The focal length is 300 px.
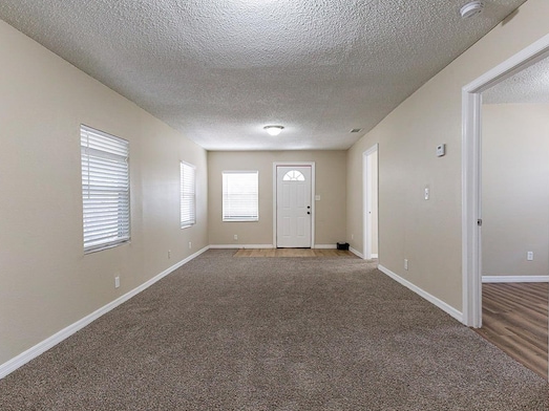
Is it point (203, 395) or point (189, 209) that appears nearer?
point (203, 395)

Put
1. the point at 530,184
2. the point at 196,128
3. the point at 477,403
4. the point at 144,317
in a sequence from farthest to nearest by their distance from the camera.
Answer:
1. the point at 196,128
2. the point at 530,184
3. the point at 144,317
4. the point at 477,403

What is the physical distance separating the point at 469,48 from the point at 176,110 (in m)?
3.38

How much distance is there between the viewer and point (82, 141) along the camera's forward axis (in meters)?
2.89

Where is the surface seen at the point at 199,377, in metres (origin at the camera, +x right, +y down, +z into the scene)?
(-0.46, 1.08, 1.89)

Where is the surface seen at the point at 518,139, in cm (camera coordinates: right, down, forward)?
(335, -90, 411)

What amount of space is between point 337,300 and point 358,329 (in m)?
0.82

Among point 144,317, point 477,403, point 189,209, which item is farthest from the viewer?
point 189,209

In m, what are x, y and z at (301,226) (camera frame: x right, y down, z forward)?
(0.68, 0.53, 7.45)

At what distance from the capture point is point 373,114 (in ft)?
14.6

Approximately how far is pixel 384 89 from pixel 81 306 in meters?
3.83

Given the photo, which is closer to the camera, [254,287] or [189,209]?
[254,287]

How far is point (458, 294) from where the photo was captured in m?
2.74

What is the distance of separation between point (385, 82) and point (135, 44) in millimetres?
2434

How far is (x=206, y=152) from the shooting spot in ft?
23.8

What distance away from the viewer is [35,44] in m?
2.33

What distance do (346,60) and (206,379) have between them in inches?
108

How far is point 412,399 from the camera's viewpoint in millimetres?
1644

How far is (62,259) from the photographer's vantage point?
2.56 metres

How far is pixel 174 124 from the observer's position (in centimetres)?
485

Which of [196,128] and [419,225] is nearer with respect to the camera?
[419,225]

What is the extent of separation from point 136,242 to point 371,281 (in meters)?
3.17

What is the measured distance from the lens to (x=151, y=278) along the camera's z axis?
13.8 feet
